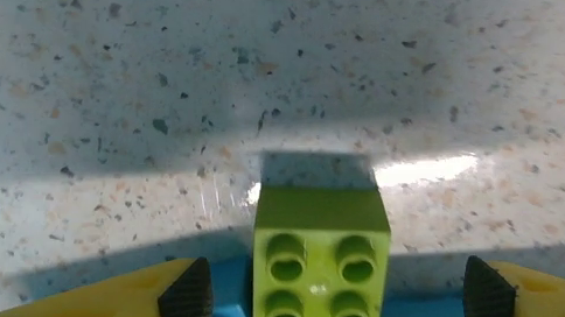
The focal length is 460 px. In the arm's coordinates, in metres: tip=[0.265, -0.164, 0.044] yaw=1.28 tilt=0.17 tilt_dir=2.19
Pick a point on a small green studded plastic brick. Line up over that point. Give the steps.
Small green studded plastic brick: at (321, 239)
Spot straight below the gripper: (334, 250)
Gap right in the picture: about -0.003 m
Gap up in the picture: about 0.002 m
Picture right, in the arm's axes = (cos(yaw), sin(yaw)) = (cos(1.28), sin(1.28)) = (0.287, 0.958)
Picture up, in the arm's axes = (-sin(yaw), cos(yaw)) = (-0.958, 0.287)
Move = gap right * picture right + gap up * picture up = -0.003 * (0.287, 0.958) + 0.002 * (-0.958, 0.287) = (-0.003, -0.002) m
Target = tip + move = (0.265, -0.164) + (-0.003, -0.002) = (0.262, -0.166) m
Length of the move = sqrt((-0.003)^2 + (-0.002)^2) = 0.004 m
Already lined up (within 0.02 m)? 0.004 < 0.02, so yes
